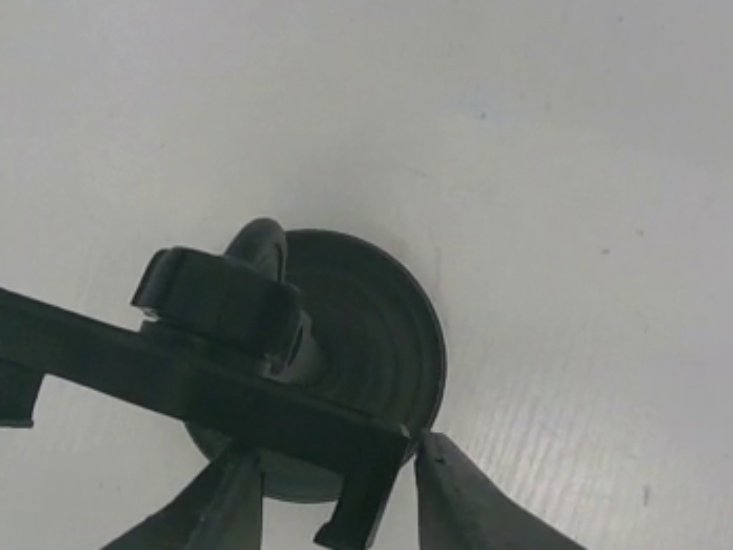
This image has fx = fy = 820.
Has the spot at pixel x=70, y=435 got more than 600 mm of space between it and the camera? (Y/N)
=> N
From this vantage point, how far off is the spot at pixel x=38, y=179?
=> The depth is 35.8 cm.
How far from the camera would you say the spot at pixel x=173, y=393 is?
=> 13.0 cm from the camera.
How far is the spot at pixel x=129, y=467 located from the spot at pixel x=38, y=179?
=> Estimated: 13.1 cm.
